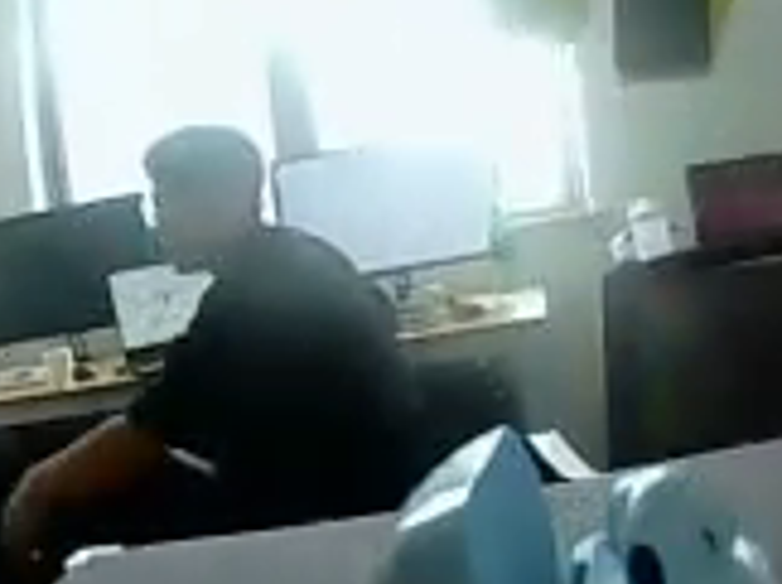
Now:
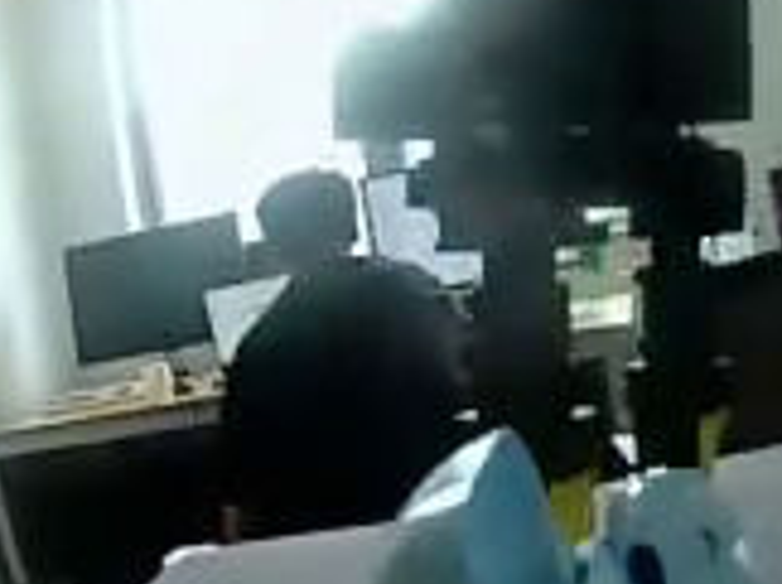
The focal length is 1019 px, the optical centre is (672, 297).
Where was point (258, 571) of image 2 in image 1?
[182, 571]
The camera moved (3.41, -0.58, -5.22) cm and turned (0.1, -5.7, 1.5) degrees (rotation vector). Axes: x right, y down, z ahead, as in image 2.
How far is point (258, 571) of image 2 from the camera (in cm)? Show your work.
Match in image 1: (182, 571)
Lens distortion: too large to triangulate
Estimated depth ≈ 65.8 cm
